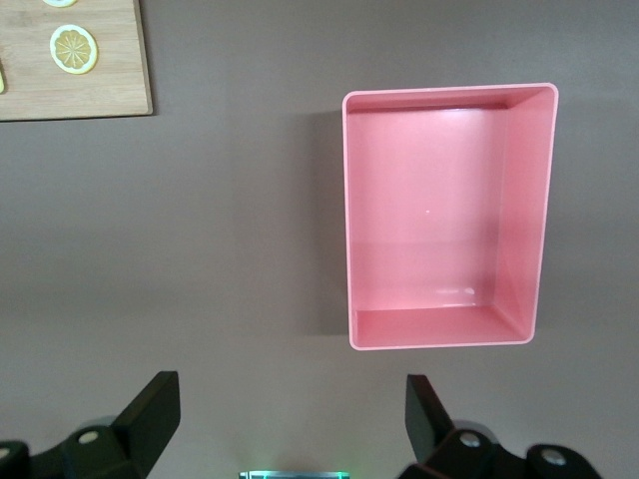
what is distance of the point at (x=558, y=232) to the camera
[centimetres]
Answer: About 56.5 cm.
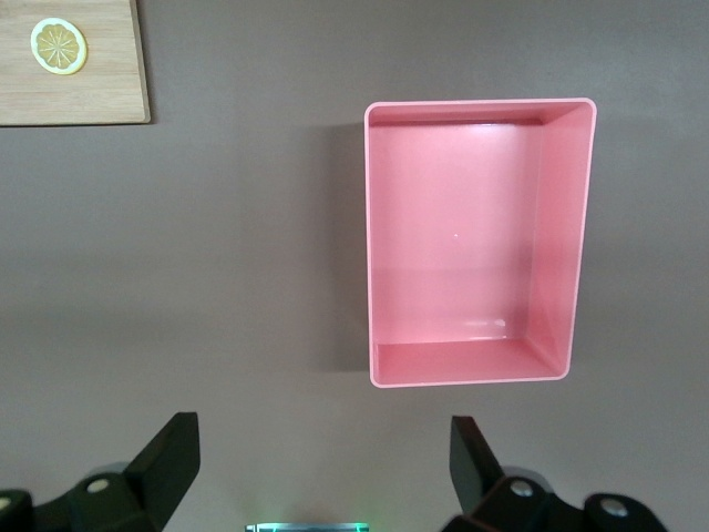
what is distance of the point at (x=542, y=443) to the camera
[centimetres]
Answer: About 65.3 cm.
